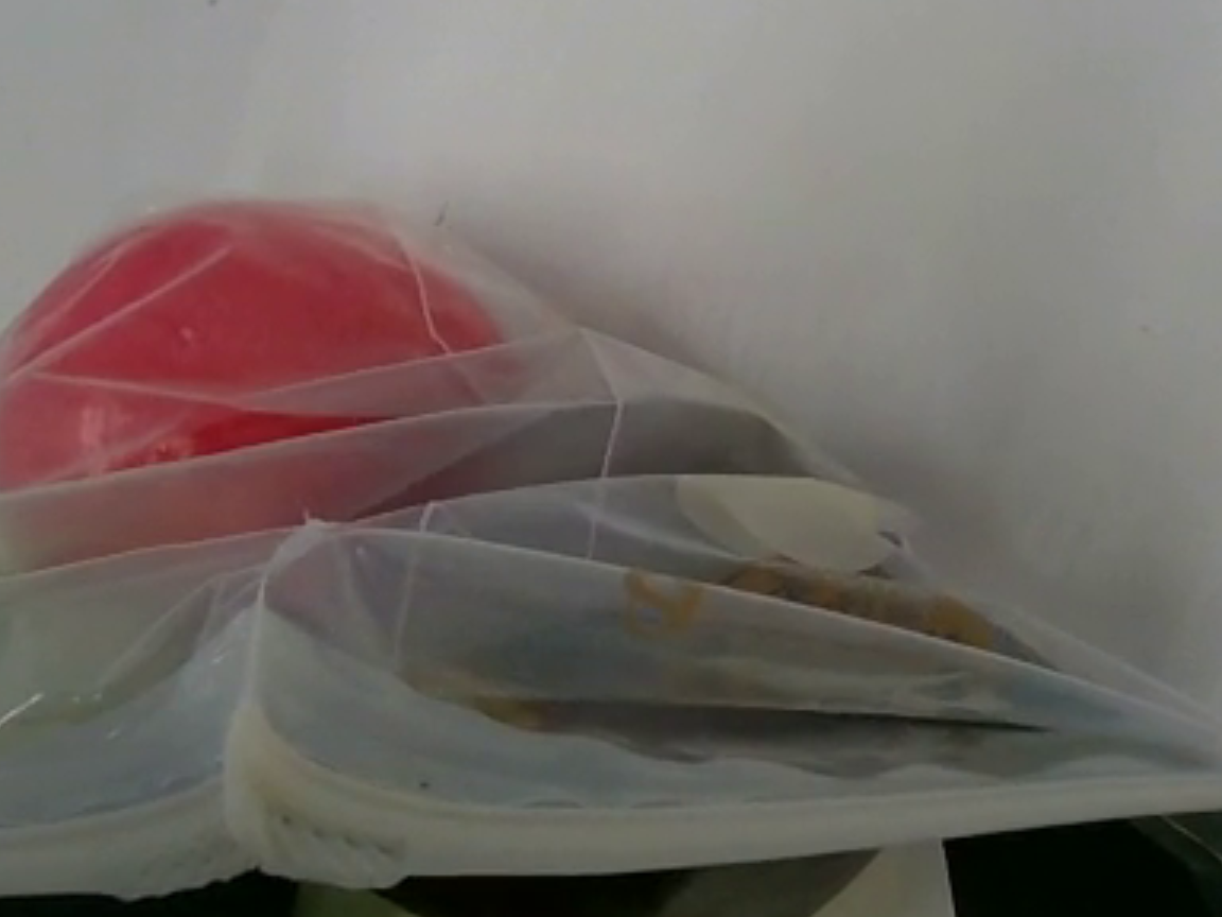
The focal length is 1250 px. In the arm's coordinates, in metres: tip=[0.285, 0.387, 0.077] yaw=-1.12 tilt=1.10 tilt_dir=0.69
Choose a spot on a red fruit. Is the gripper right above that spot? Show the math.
Red fruit: at (141, 361)
Where the gripper would land: (794, 649)
Offset right in the image ≈ -0.084 m
Offset up in the image ≈ 0.043 m
Image right, in the arm's axes = (cos(yaw), sin(yaw)) = (cos(-1.12), sin(-1.12)) = (0.436, -0.900)
Image up, in the arm's axes = (-sin(yaw), cos(yaw)) = (0.900, 0.436)
Move = offset right × image right + offset up × image up = -0.084 × (0.436, -0.900) + 0.043 × (0.900, 0.436) = (0.002, 0.094) m
Goal = tip + move = (0.285, 0.387) + (0.002, 0.094) = (0.287, 0.481) m
Distance to move = √(0.002² + 0.094²) = 0.094 m
Lined up (within 0.02 m)? 0.094 ≥ 0.02, so no
